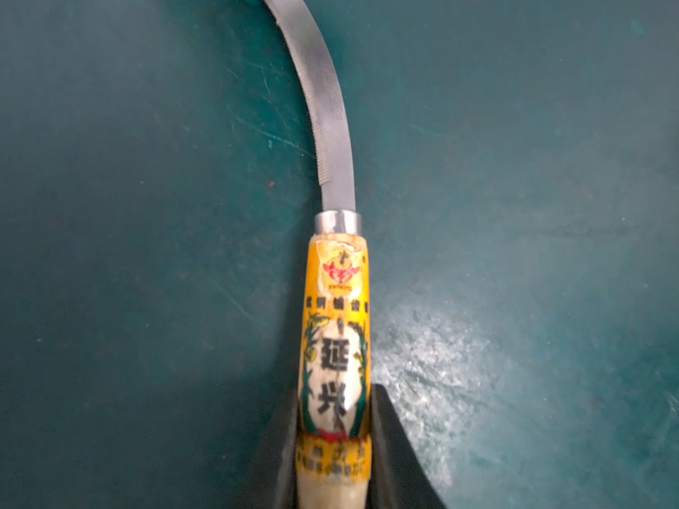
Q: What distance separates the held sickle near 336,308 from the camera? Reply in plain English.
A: About 0.078 meters from the camera.
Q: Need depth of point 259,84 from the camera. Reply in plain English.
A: The depth is 0.110 meters.
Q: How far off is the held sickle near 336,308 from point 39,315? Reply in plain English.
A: Looks like 0.091 meters.
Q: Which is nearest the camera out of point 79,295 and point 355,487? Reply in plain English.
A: Point 355,487 is closer to the camera.
